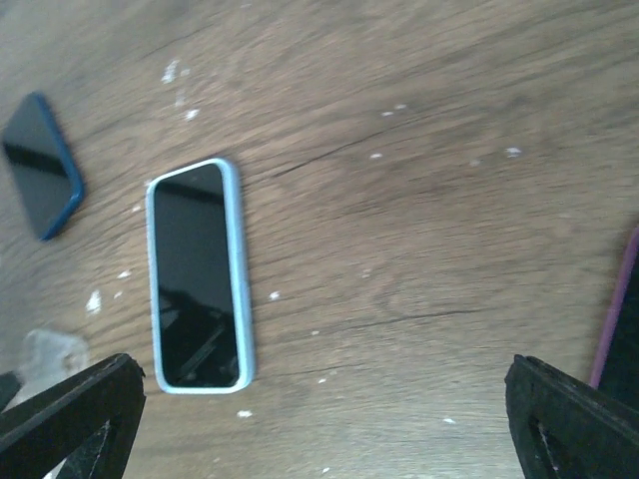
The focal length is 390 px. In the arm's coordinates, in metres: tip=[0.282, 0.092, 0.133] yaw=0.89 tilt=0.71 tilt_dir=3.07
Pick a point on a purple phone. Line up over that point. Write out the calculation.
Purple phone: pixel (615, 368)
Where the gripper would land: (425, 332)
Gap right in the image ~ 0.078 m
Gap up in the image ~ -0.010 m
Image right, in the arm's axes = (cos(yaw), sin(yaw)) = (cos(0.89), sin(0.89)) = (0.629, 0.777)
Image up, in the arm's axes = (-sin(yaw), cos(yaw)) = (-0.777, 0.629)
Move = gap right * image right + gap up * image up = 0.078 * (0.629, 0.777) + (-0.010) * (-0.777, 0.629) = (0.057, 0.054) m
Target = tip + move = (0.282, 0.092) + (0.057, 0.054) = (0.339, 0.146) m
Distance to move = sqrt(0.057**2 + 0.054**2) = 0.079 m
Lined up to begin with (within 0.02 m)? 0.079 >= 0.02, so no
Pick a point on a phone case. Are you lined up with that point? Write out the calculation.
Phone case: pixel (241, 291)
Where the gripper would land: (425, 332)
Gap right in the image ~ -0.110 m
Gap up in the image ~ 0.020 m
Image right, in the arm's axes = (cos(yaw), sin(yaw)) = (cos(0.89), sin(0.89)) = (0.629, 0.777)
Image up, in the arm's axes = (-sin(yaw), cos(yaw)) = (-0.777, 0.629)
Move = gap right * image right + gap up * image up = -0.110 * (0.629, 0.777) + 0.020 * (-0.777, 0.629) = (-0.085, -0.073) m
Target = tip + move = (0.282, 0.092) + (-0.085, -0.073) = (0.197, 0.019) m
Distance to move = sqrt((-0.085)**2 + (-0.073)**2) = 0.112 m
Lined up (within 0.02 m)? 0.112 >= 0.02, so no
